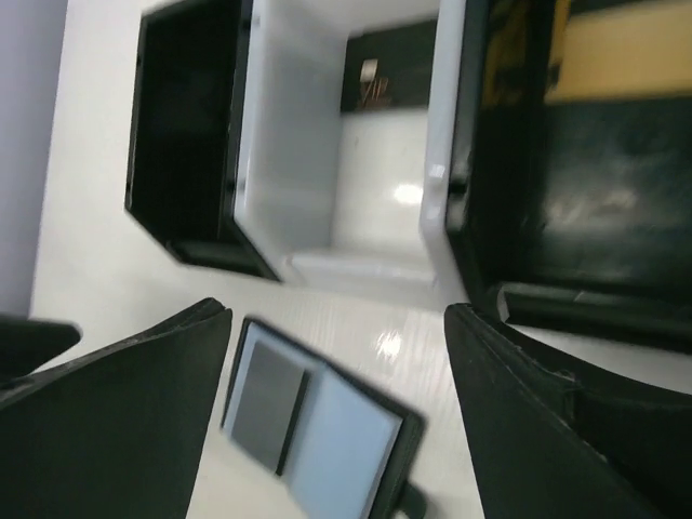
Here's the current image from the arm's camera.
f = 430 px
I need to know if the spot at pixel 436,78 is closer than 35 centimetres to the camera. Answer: Yes.
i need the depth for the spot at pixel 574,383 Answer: 7.5 centimetres.
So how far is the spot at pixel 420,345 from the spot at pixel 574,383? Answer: 17.8 centimetres.
